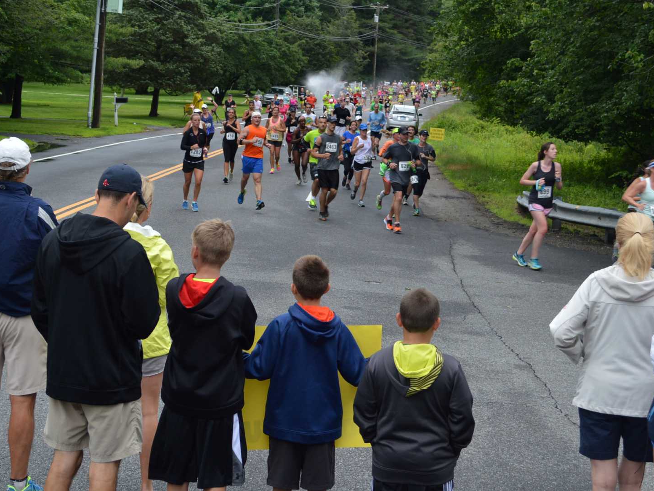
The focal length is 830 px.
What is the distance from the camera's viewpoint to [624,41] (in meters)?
16.7

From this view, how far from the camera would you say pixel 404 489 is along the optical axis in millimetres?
3763

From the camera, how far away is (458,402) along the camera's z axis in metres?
3.60

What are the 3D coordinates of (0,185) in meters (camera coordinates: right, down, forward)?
(-1.74, -0.32, 4.47)

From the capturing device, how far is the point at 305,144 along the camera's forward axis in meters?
20.9

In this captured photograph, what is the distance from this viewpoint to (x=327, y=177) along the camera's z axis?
50.4 feet

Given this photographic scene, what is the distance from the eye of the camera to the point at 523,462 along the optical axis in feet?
17.7

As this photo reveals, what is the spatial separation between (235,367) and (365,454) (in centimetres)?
191

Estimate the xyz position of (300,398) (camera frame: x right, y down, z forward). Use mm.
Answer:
(-127, 732, 3997)

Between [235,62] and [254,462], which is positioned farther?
[235,62]

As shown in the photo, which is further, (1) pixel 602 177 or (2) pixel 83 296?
(1) pixel 602 177

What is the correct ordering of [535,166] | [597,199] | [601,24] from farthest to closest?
[597,199] > [601,24] > [535,166]

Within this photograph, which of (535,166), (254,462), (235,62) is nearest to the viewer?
(254,462)

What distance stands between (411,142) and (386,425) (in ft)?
42.3

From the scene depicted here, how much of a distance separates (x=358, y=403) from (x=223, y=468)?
0.77 metres

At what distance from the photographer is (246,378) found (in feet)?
13.4

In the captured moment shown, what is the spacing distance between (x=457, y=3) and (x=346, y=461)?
2415cm

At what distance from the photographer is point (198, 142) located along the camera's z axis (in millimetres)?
15049

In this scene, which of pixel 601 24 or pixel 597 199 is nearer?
pixel 601 24

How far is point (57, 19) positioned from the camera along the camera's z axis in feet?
111

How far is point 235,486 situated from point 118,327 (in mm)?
1720

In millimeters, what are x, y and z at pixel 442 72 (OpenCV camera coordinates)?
(4161, -6236, 29815)

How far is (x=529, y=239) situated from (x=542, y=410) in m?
6.28
